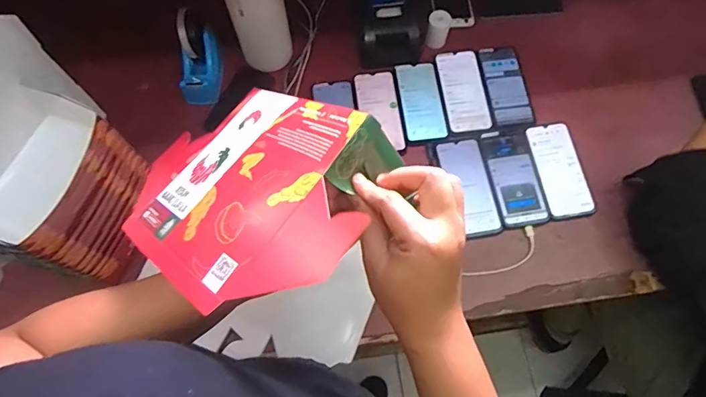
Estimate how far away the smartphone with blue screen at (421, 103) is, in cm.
80.4
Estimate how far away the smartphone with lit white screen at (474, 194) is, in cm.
74.8
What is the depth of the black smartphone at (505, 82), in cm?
81.5
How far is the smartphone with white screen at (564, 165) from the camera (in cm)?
76.0
